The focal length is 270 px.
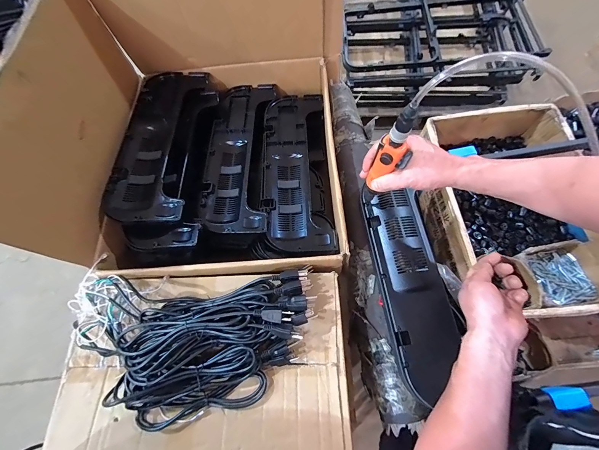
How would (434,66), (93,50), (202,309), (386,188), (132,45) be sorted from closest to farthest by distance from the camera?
(386,188), (202,309), (93,50), (132,45), (434,66)

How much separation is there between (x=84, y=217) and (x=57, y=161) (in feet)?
0.381

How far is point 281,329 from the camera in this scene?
0.465 meters

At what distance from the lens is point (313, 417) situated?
47.0 cm

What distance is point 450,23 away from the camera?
1722mm

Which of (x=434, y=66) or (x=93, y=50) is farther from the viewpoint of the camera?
(x=434, y=66)

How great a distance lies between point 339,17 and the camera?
27.01 inches

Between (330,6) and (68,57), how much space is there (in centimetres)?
56.9

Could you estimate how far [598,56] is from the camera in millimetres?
876

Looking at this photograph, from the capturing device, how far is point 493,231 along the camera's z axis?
761 mm

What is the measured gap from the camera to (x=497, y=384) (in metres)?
0.356

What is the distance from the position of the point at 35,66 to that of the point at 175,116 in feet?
0.882

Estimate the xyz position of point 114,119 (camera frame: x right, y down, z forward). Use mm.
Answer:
(-429, -244, 626)

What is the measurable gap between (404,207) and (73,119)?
69.4 cm

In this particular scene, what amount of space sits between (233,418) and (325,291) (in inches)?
10.88

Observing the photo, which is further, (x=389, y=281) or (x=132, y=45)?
(x=132, y=45)

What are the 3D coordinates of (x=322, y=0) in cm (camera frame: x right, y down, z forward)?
(5.1, -50.6, 60.9)

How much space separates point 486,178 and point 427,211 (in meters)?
0.411

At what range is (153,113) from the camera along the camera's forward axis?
0.688 meters

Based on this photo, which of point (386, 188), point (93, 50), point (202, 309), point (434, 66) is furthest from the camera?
point (434, 66)

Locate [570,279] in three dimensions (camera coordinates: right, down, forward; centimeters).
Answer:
(67.9, 13.6, 67.8)

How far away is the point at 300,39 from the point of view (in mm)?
707

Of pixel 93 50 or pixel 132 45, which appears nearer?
pixel 93 50
